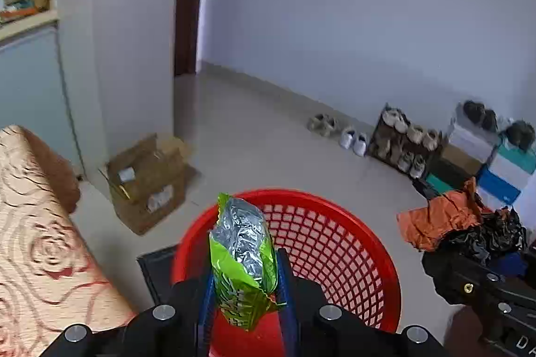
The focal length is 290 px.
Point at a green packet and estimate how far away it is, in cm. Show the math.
Position in the image: (242, 254)
Edge pixels: (211, 266), (274, 255)
Apparent size = √((274 - 211)² + (266 - 255)²) = 64 px
Real size ≈ 2.3 cm
Depth = focal length × real size / apparent size = 290 × 2.3 / 64 = 10.4 cm
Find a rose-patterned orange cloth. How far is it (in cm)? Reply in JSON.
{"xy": [3, 235], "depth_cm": 20.4}
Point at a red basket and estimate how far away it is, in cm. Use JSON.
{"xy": [333, 250], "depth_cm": 31.2}
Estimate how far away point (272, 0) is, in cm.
162.3
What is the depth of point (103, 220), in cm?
105.1
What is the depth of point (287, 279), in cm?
9.3
